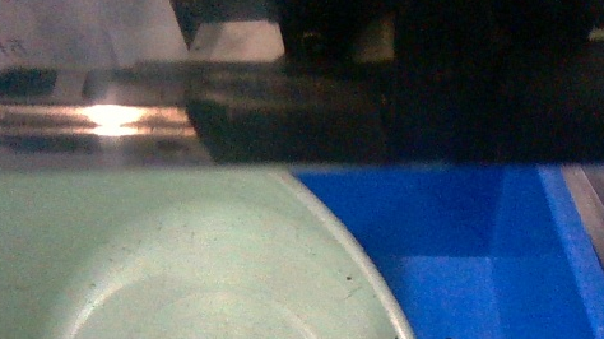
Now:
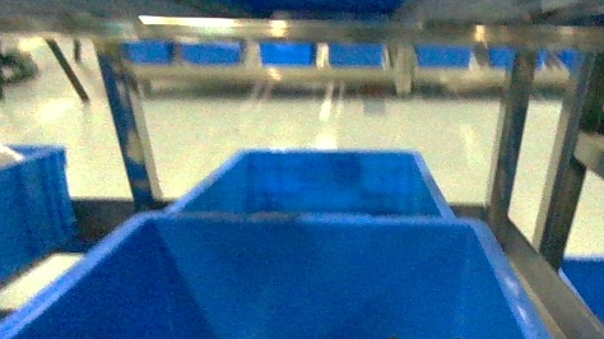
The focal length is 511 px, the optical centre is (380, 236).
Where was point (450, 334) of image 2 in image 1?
[486, 230]
